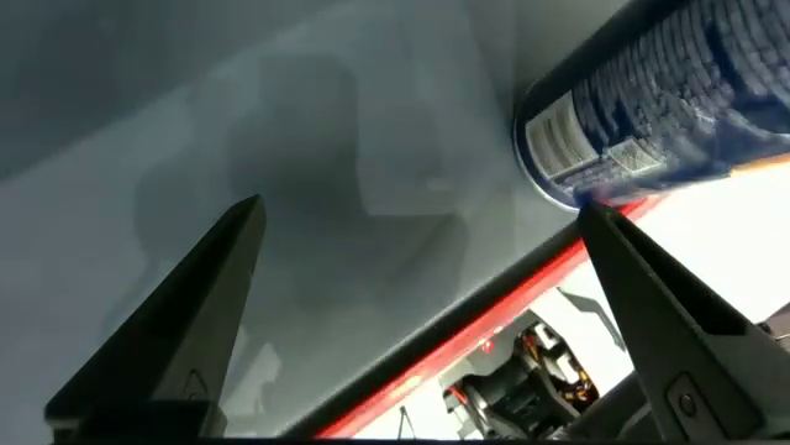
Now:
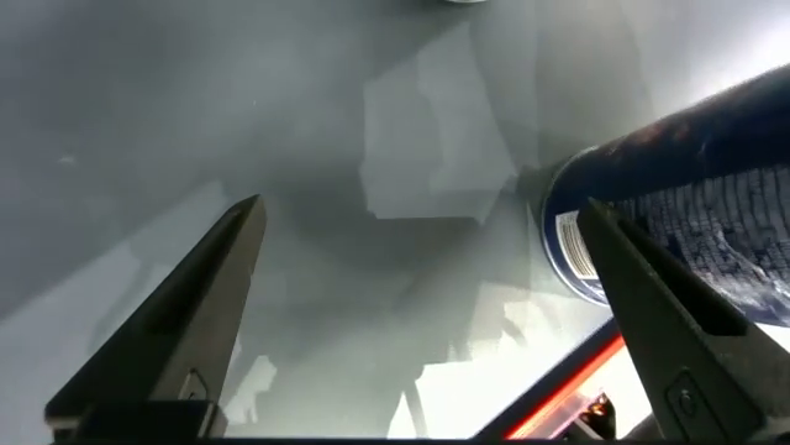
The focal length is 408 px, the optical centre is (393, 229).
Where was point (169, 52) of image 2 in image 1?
out of view
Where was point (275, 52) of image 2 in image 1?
out of view
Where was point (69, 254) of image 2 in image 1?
[102, 112]
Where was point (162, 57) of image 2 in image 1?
out of view
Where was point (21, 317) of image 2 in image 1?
[56, 165]
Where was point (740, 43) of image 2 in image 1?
out of view
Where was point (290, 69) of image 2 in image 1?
out of view
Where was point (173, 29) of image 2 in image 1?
out of view
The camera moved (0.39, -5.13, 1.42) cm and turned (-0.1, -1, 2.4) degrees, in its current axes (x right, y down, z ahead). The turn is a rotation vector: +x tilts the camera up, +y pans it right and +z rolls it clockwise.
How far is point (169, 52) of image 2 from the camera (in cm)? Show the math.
Match in image 1: out of view, so can't triangulate
Estimated depth ≈ 16.1 cm
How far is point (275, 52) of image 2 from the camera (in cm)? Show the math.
Match in image 1: out of view, so can't triangulate
Estimated depth ≈ 16.5 cm
